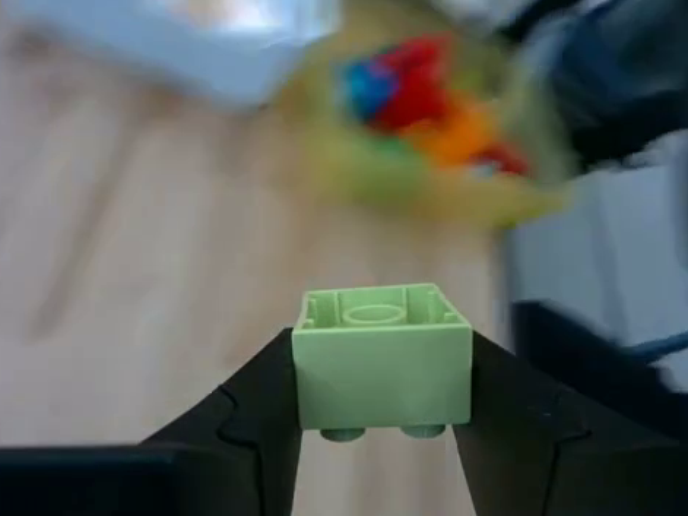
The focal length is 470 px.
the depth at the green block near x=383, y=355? 8.3 centimeters
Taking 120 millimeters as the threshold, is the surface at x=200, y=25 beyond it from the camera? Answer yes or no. yes
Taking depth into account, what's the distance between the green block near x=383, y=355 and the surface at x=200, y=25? 27.7 centimeters
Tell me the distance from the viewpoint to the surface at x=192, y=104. 33.2 centimeters
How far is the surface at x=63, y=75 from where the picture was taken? 28.9 centimeters
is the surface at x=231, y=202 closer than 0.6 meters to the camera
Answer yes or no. yes
